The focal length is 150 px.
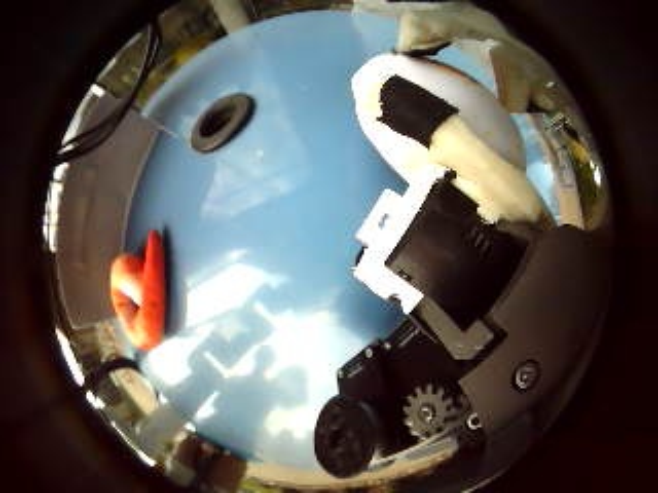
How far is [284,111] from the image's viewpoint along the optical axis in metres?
0.10

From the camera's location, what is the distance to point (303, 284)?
0.10 metres

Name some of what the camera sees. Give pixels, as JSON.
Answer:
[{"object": "orange soft toy", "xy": [142, 290]}, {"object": "dark round ring", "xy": [221, 120]}]

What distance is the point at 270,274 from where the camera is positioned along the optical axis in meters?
0.10

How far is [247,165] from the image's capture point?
0.10 m

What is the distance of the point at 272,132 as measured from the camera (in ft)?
0.33

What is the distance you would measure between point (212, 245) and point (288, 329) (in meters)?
0.09

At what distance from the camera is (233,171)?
0.337ft

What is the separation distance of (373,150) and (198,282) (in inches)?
6.64

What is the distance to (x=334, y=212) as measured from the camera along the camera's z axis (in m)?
0.10

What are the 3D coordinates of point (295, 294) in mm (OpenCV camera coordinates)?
(-22, 34, 98)

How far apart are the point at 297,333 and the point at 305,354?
1.8 cm

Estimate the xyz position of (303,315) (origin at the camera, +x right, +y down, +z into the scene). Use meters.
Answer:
(-0.017, 0.048, 0.097)

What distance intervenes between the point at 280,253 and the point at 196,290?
0.284ft

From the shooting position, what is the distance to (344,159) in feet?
0.32
